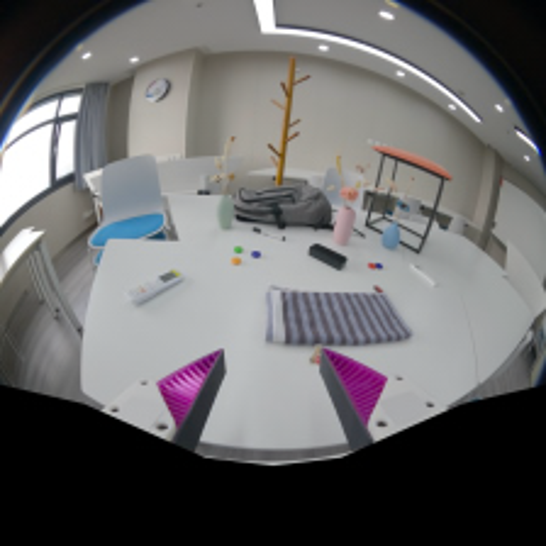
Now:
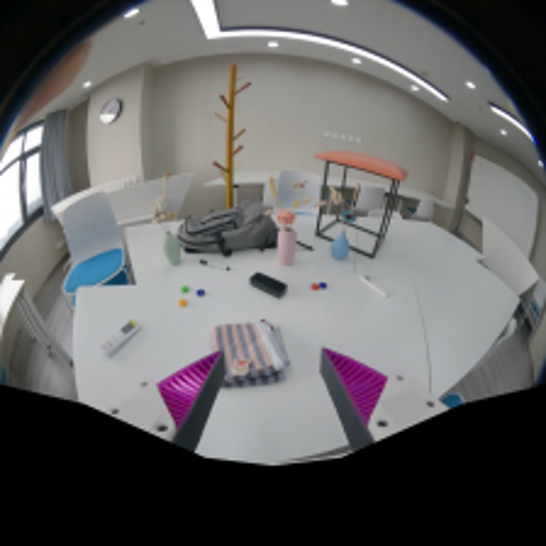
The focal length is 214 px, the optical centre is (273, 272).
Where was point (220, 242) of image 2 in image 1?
[276, 213]
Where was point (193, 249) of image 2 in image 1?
[246, 218]
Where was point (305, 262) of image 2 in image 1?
[359, 245]
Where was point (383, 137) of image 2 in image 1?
[422, 151]
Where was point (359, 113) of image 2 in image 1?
[401, 124]
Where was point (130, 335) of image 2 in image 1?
[169, 284]
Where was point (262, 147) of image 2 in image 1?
[307, 145]
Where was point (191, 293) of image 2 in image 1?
[245, 254]
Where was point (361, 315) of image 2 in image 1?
[416, 297]
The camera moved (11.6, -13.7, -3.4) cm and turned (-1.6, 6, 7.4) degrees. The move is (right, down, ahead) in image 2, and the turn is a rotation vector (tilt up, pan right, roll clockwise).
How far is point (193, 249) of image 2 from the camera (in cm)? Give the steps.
Same point in image 1: (246, 218)
Lens distortion: small
Without the rotation = (246, 218) rotated by (1.6, -6, -7.4) degrees = (215, 216)
Parallax in y = 216 − 249 = -33 px
Pixels from centre = 216 − 272 = -56 px
Depth = (focal length × move down − pixels from centre × move ahead) / parallax = (214 × (-13.7) − (-56) × (-3.4)) / (-33) = (-2931.8 − 190.4) / (-33) = -3122.2 / (-33) = 94.6 cm
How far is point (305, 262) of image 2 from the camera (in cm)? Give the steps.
Same point in image 1: (359, 245)
Lens distortion: too large to triangulate
Depth by eye ≈ 92.9 cm
